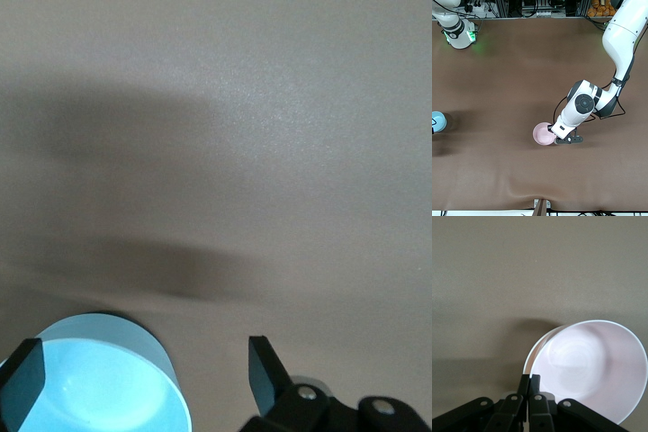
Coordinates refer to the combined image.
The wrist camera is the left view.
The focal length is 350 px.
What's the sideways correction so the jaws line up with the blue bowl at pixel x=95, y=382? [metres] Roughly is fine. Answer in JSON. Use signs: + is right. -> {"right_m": -0.04}
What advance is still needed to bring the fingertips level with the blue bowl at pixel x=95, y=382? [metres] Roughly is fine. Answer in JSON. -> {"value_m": 0.07}
